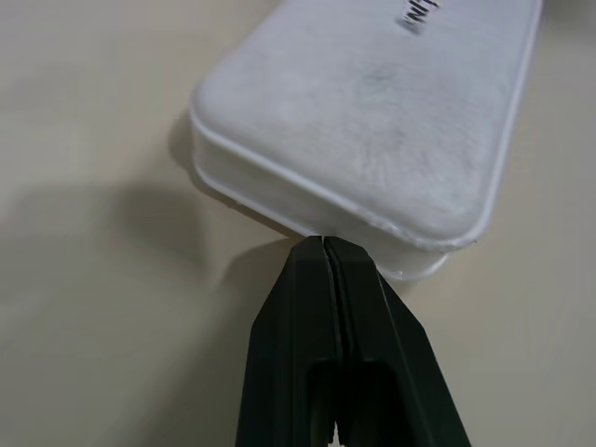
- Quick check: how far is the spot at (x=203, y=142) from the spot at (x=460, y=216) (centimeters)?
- Close to 6.4 cm.
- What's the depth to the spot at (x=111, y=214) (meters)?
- Its depth is about 0.104 m.
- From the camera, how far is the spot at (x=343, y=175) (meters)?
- It's about 0.084 m away.
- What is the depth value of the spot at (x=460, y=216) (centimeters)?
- Roughly 8.2 cm from the viewpoint.
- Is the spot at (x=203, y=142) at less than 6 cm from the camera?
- Nope
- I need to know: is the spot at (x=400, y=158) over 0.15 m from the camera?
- Nope
